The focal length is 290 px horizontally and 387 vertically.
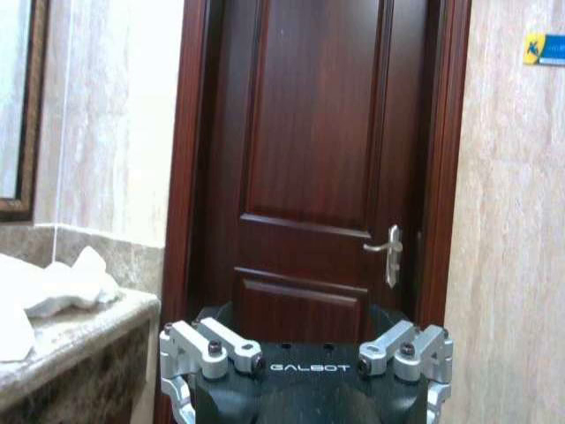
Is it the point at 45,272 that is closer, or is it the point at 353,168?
the point at 45,272

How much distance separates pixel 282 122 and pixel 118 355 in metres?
0.693

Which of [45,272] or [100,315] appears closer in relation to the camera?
[45,272]

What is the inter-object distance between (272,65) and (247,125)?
0.564ft

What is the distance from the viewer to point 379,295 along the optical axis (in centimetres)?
91.5

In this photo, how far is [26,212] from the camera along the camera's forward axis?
31.86 inches

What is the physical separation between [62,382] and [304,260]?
2.115 feet

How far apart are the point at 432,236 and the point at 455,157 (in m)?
0.174

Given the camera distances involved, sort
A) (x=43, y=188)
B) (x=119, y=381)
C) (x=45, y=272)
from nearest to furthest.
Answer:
(x=45, y=272) < (x=119, y=381) < (x=43, y=188)

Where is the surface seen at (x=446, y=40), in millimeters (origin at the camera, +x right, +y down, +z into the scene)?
(448, -365, 797)

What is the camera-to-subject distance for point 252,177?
3.178 ft

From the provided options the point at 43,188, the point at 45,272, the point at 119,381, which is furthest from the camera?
the point at 43,188

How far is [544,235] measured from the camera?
0.782 m

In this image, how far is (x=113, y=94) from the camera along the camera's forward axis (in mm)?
912

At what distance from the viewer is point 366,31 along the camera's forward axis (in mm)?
934

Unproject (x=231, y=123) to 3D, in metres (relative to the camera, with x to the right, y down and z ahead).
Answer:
(-0.182, -0.234, 0.977)

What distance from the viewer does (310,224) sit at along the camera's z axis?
94.7 centimetres

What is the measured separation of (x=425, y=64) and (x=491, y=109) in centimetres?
20.9

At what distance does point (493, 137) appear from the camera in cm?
79.8

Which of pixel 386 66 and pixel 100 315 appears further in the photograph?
pixel 386 66

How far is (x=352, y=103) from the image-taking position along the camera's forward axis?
93.8cm

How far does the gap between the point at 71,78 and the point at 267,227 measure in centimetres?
72.3

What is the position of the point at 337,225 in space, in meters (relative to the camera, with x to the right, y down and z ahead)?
(0.170, 0.026, 0.940)
